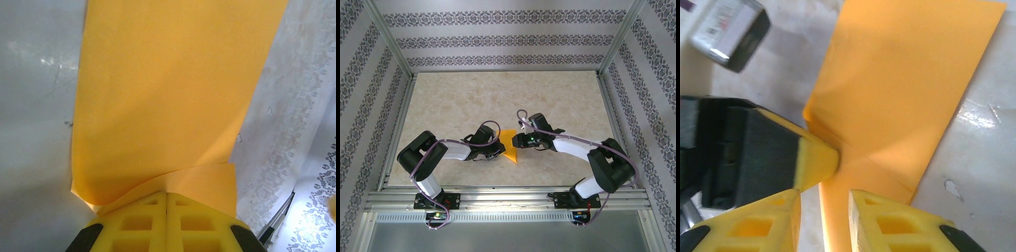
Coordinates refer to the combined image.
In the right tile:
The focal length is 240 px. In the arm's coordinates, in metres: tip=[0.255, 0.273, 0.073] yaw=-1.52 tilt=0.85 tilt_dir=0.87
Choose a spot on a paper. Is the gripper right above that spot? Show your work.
Paper: at (901, 78)
Where the gripper would land: (892, 177)
Gap right in the image ≈ 0.008 m
Gap up in the image ≈ 0.059 m
Image right, in the arm's axes = (cos(yaw), sin(yaw)) = (cos(-1.52), sin(-1.52)) = (0.051, -0.999)
Image up, in the arm's axes = (-sin(yaw), cos(yaw)) = (0.999, 0.051)
Move = gap right × image right + gap up × image up = 0.008 × (0.051, -0.999) + 0.059 × (0.999, 0.051) = (0.059, -0.005) m
New position = tip + move = (0.255, 0.273) + (0.059, -0.005) = (0.314, 0.268) m
Length of the move = √(0.059² + (-0.005)²) = 0.059 m
Lined up (within 0.02 m)? 0.059 ≥ 0.02, so no
